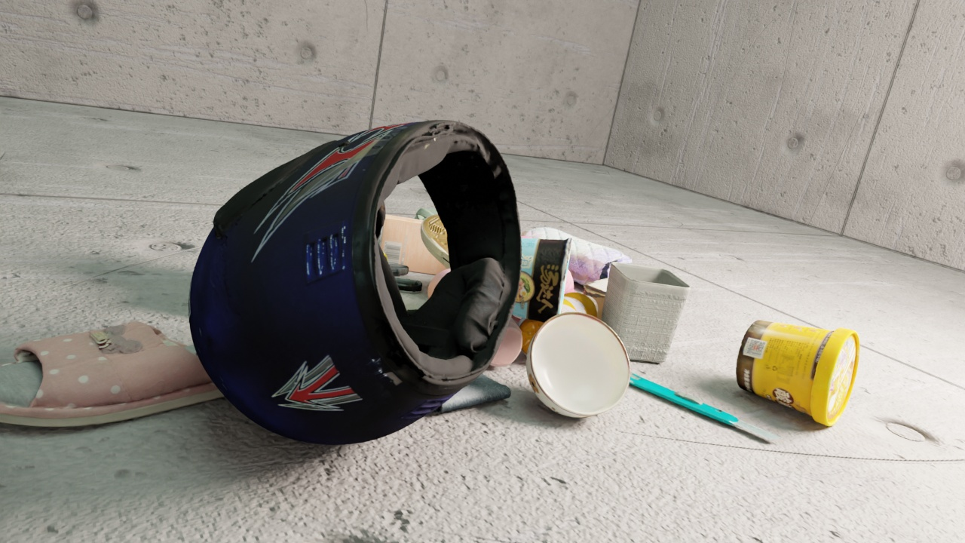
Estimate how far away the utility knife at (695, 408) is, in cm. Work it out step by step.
Edges: (629, 378), (776, 440)
Physical span across the view: about 18.7 cm
Span in pixels = sqrt((776 - 629)^2 + (440 - 378)^2) = 160 px
Focal length: about 690 px
Distance from the camera = focal length * physical span / span in pixels = 690 * 18.7 / 160 = 80.6 cm
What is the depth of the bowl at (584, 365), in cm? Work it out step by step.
Edges: (578, 313), (578, 418)
Physical span across the view: about 11.4 cm
Span in pixels = 418 - 313 = 105 px
Distance from the camera = focal length * physical span / span in pixels = 690 * 11.4 / 105 = 74.9 cm
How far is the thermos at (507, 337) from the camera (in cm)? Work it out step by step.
Edges: (439, 271), (516, 358)
Physical span across the view: about 15.0 cm
Span in pixels = sqrt((516 - 439)^2 + (358 - 271)^2) = 116 px
Distance from the camera = focal length * physical span / span in pixels = 690 * 15.0 / 116 = 89.2 cm
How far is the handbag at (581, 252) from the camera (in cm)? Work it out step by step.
Edges: (530, 229), (629, 263)
Physical span across the view: about 19.5 cm
Span in pixels = sqrt((629 - 530)^2 + (263 - 229)^2) = 105 px
Distance from the camera = focal length * physical span / span in pixels = 690 * 19.5 / 105 = 128.1 cm
